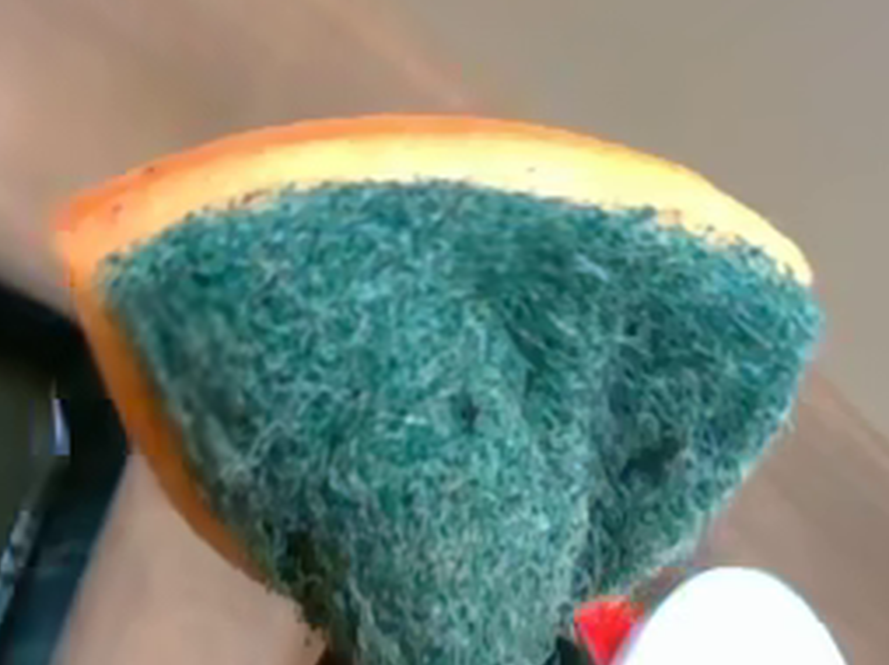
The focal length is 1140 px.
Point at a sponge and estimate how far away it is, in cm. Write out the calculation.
Location: (456, 351)
Edges: (232, 557), (753, 221)
Size in pixels = sqrt((753 - 232)**2 + (557 - 221)**2) = 620 px
True size ~ 4.6 cm
Depth = focal length * true size / size in pixels = 1140 * 4.6 / 620 = 8.5 cm
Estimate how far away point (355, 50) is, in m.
0.49
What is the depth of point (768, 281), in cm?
8.7
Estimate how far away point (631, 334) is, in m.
0.08
